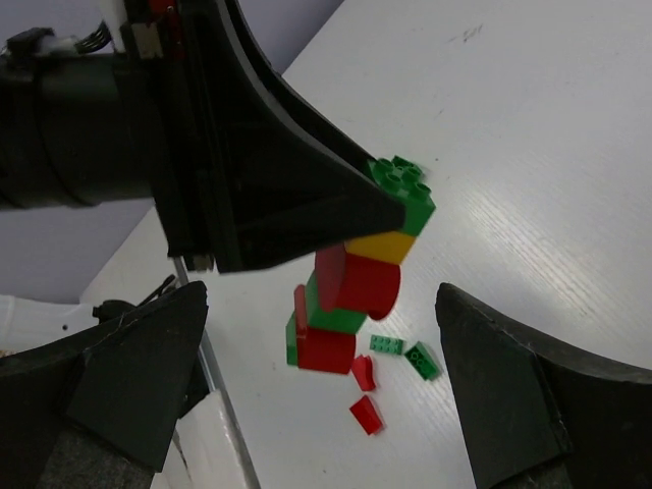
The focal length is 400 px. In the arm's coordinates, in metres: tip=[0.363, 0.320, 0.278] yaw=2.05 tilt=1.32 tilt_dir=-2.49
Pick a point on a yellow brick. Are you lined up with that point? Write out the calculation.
Yellow brick: pixel (388, 247)
Where the gripper would land if lowered vertically: (500, 359)
Error right in the picture ≈ 0.004 m
Error up in the picture ≈ 0.034 m
Picture right, in the arm's axes = (cos(yaw), sin(yaw)) = (cos(2.05), sin(2.05)) = (-0.461, 0.887)
Picture up, in the arm's axes = (-sin(yaw), cos(yaw)) = (-0.887, -0.461)
Move = error right · picture right + error up · picture up = 0.004 · (-0.461, 0.887) + 0.034 · (-0.887, -0.461) = (-0.032, -0.012) m
Target = tip + move = (0.363, 0.320) + (-0.032, -0.012) = (0.331, 0.308) m
Distance to move = √((-0.032)² + (-0.012)²) = 0.034 m
Lined up (within 0.02 m)? 0.034 ≥ 0.02, so no
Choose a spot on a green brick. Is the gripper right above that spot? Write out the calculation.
Green brick: pixel (418, 356)
Where the gripper would land if lowered vertically: (500, 359)
Error right in the picture ≈ -0.069 m
Error up in the picture ≈ 0.006 m
Picture right, in the arm's axes = (cos(yaw), sin(yaw)) = (cos(2.05), sin(2.05)) = (-0.461, 0.887)
Picture up, in the arm's axes = (-sin(yaw), cos(yaw)) = (-0.887, -0.461)
Move = error right · picture right + error up · picture up = -0.069 · (-0.461, 0.887) + 0.006 · (-0.887, -0.461) = (0.026, -0.064) m
Target = tip + move = (0.363, 0.320) + (0.026, -0.064) = (0.389, 0.256) m
Distance to move = √(0.026² + (-0.064)²) = 0.069 m
Lined up (within 0.02 m)? 0.069 ≥ 0.02, so no
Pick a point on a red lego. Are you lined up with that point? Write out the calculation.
Red lego: pixel (354, 282)
Where the gripper would land if lowered vertically: (500, 359)
Error right in the picture ≈ -0.014 m
Error up in the picture ≈ 0.018 m
Picture right, in the arm's axes = (cos(yaw), sin(yaw)) = (cos(2.05), sin(2.05)) = (-0.461, 0.887)
Picture up, in the arm's axes = (-sin(yaw), cos(yaw)) = (-0.887, -0.461)
Move = error right · picture right + error up · picture up = -0.014 · (-0.461, 0.887) + 0.018 · (-0.887, -0.461) = (-0.010, -0.021) m
Target = tip + move = (0.363, 0.320) + (-0.010, -0.021) = (0.353, 0.299) m
Distance to move = √((-0.010)² + (-0.021)²) = 0.023 m
Lined up (within 0.02 m)? 0.023 ≥ 0.02, so no
